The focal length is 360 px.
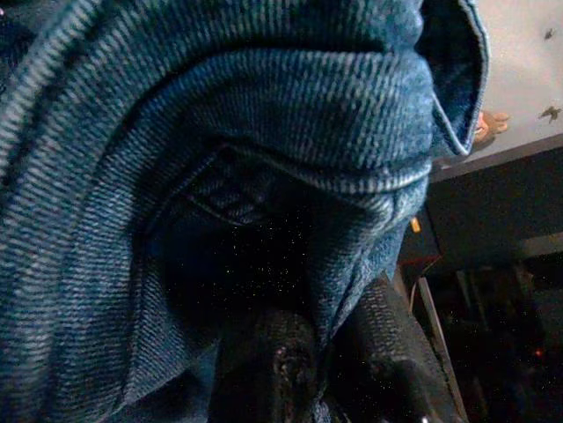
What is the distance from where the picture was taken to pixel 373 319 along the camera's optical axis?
0.062m

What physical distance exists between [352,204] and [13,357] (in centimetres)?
5.9

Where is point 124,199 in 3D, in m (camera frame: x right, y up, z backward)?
(-0.028, 0.001, -0.064)

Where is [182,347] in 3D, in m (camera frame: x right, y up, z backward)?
(-0.022, -0.032, -0.079)

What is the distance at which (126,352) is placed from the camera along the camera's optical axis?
0.227 feet

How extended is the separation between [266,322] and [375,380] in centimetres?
2.0

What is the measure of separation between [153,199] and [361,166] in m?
0.040

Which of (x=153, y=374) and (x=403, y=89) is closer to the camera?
(x=403, y=89)

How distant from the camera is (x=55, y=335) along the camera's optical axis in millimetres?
60

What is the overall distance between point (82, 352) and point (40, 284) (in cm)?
1.6

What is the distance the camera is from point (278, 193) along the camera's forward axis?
2.66 inches

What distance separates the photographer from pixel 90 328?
0.212 feet

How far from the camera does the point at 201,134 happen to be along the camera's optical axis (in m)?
0.062

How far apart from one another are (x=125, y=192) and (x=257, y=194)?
2.4 cm

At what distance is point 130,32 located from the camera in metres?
0.052

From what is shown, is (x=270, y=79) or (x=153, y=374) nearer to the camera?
(x=270, y=79)

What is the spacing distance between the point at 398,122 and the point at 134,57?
0.042 meters

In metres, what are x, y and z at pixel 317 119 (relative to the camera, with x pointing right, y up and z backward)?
(0.006, 0.013, -0.053)

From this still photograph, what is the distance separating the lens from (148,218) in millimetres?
69

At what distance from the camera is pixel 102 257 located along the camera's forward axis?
0.212 ft
